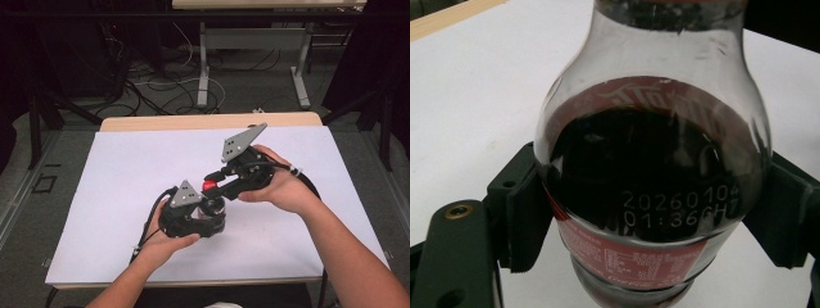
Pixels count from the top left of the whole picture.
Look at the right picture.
The point at column 570, row 45 is at a depth of 374mm.
The distance from the camera to the point at column 753, row 191 comes out to 76mm.
The cola bottle at column 652, row 168 is at a depth of 64mm.
The depth of the point at column 422, row 49 exceeds that of the point at column 633, row 19 by 297mm.
From where the picture was taken, the point at column 610, row 60 is about 64mm away.
